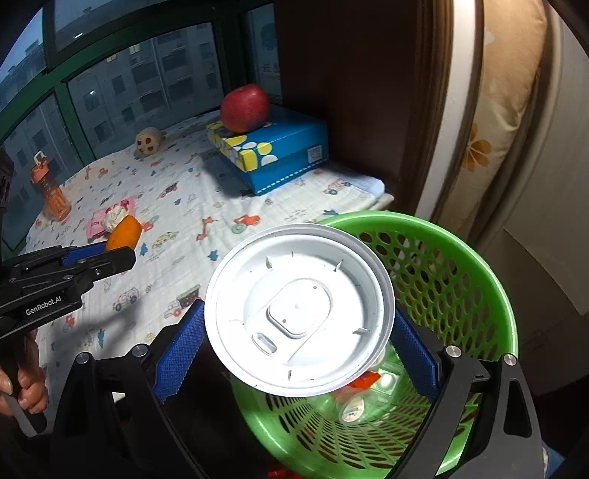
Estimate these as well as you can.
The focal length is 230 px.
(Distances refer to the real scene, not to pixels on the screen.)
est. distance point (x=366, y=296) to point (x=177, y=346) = 95 mm.
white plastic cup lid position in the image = (x=299, y=315)
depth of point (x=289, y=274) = 130 mm.
